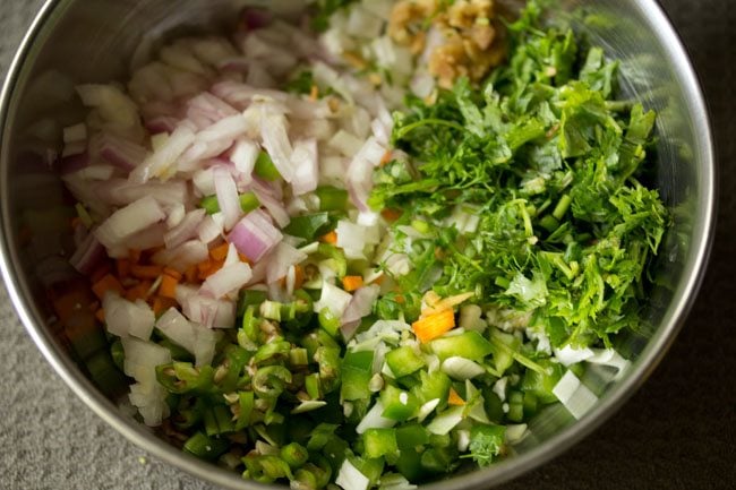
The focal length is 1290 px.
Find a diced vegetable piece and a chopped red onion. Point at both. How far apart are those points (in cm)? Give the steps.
Diced vegetable piece: pixel (462, 346), depth ≈ 32.0 cm
Chopped red onion: pixel (140, 191), depth ≈ 33.8 cm
Offset in the image plane ≈ 9.2 cm
Depth offset = 33.8 - 32.0 = 1.8 cm
Straight-line distance = √(offset in the image plane² + depth offset²) = √(9.2² + 1.8²) = 9.4 cm
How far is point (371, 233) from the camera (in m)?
0.342
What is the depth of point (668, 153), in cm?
32.7
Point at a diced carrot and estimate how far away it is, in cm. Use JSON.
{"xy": [434, 325], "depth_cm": 32.3}
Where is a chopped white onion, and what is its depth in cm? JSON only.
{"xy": [129, 221], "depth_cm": 33.3}
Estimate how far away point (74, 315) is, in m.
0.328
